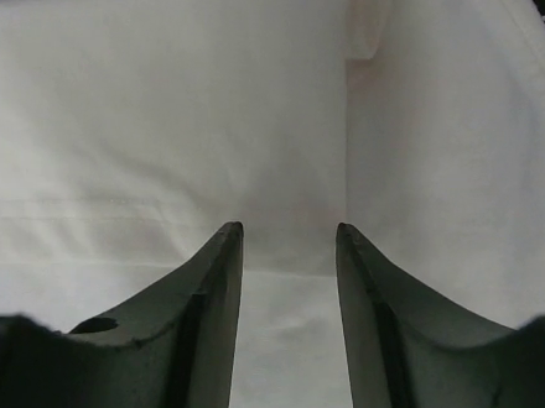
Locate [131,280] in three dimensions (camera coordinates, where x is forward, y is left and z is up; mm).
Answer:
(171, 48, -26)

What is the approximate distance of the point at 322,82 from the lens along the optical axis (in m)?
0.129

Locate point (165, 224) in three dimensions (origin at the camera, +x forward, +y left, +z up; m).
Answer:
(0.161, 0.035, -0.007)

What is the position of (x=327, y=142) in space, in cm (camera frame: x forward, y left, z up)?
(14.0, -1.6, 1.8)

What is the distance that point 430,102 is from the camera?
143 mm

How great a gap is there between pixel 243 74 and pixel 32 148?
0.241 ft

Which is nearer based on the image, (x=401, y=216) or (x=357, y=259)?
(x=357, y=259)

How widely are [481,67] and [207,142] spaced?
84 mm

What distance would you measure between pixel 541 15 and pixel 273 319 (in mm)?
128

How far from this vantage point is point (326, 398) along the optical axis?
7.09 inches

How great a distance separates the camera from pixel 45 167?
159 millimetres

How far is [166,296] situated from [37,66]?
83mm

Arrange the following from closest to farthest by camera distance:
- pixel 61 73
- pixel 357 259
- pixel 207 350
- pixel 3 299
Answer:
pixel 207 350 < pixel 357 259 < pixel 61 73 < pixel 3 299

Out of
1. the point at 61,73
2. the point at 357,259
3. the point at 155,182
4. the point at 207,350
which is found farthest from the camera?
the point at 155,182

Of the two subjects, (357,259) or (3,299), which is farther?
(3,299)

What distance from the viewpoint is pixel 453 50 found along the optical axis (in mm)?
137

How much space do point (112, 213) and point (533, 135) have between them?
0.135 metres

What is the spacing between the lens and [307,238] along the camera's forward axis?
0.523ft

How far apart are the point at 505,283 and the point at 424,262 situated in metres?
0.029

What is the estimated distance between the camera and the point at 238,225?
148 mm

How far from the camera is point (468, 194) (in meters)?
0.151

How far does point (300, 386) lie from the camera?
0.584ft

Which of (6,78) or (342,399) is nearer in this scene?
(6,78)
